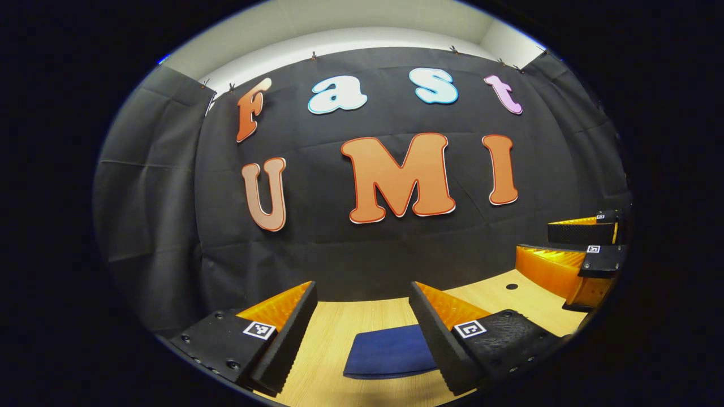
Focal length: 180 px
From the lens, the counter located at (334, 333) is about 442 millimeters away.
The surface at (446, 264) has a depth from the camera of 592 millimeters.
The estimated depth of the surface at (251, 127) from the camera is 589 millimeters.
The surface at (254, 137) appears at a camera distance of 593 millimeters.
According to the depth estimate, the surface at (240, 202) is 652 millimeters from the camera.
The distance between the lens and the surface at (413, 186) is 542 millimeters.
